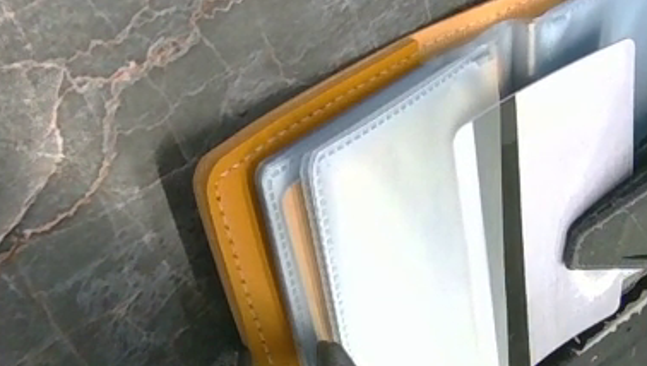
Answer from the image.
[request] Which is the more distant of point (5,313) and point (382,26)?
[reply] Point (382,26).
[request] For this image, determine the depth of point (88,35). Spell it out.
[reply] Eleven centimetres.
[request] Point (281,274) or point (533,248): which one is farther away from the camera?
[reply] Point (533,248).
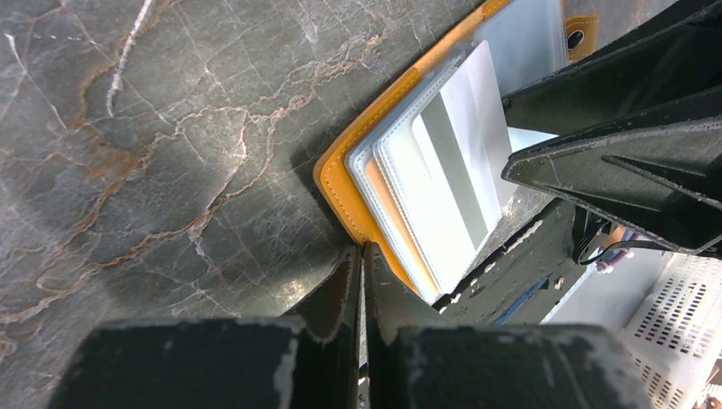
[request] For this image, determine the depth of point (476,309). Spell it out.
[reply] Twenty-four centimetres.
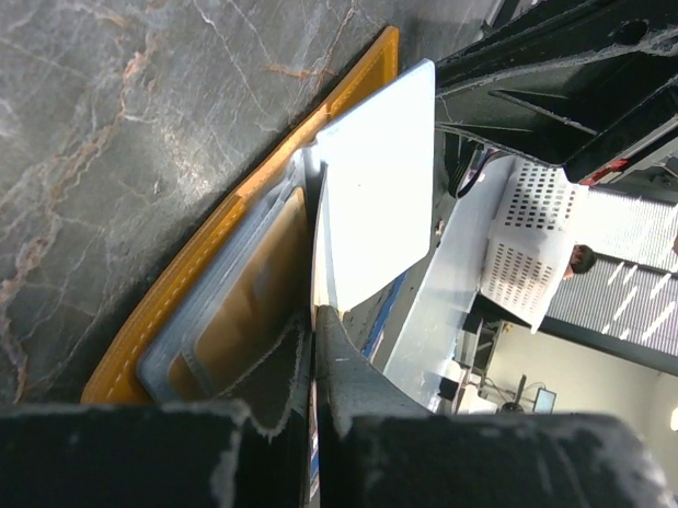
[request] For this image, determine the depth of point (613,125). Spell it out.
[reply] Nineteen centimetres.
